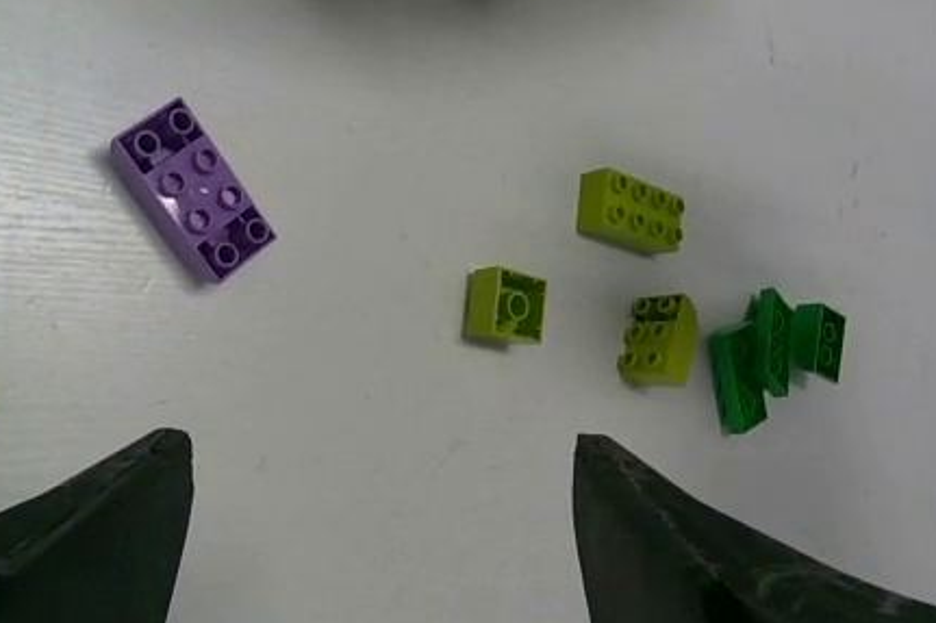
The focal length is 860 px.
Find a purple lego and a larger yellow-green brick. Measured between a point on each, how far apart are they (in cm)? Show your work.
Purple lego: at (168, 161), depth ≈ 31.0 cm
Larger yellow-green brick: at (626, 211), depth ≈ 45.1 cm
Difference across the image ≈ 20.3 cm
Depth difference = 45.1 - 31.0 = 14.1 cm
Straight-line distance = sqrt(difference across the image^2 + depth difference^2) = sqrt(20.3^2 + 14.1^2) = 24.7 cm
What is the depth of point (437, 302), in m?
0.403
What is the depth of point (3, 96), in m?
0.295
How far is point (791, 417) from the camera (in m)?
0.574
